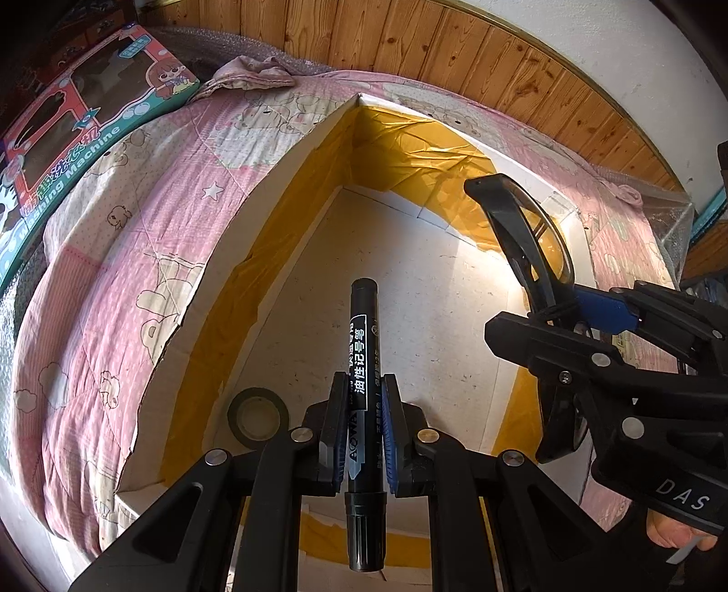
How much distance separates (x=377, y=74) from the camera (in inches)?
15.83

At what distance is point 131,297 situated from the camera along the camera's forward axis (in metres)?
0.202

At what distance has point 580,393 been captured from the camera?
2.54 inches

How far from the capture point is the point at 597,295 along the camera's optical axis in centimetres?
9.5

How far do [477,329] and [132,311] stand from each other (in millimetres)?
336

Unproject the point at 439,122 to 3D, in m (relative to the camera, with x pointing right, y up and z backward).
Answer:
(0.060, 0.149, -0.183)

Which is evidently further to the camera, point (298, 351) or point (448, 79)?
point (448, 79)

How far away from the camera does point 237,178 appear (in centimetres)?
27.3

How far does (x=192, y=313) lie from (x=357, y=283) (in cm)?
8.3

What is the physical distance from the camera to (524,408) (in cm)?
18.5

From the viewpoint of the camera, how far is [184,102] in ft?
0.855

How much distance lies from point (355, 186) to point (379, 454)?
25.8 cm

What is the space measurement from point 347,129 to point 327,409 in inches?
8.34

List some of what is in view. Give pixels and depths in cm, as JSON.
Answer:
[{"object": "black marker", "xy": [363, 346], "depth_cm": 12.1}]

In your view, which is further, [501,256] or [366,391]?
[501,256]

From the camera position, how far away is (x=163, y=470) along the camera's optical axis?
0.100 m

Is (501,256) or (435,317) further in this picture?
(501,256)

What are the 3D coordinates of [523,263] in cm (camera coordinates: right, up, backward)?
(7.0, 2.0, -10.7)
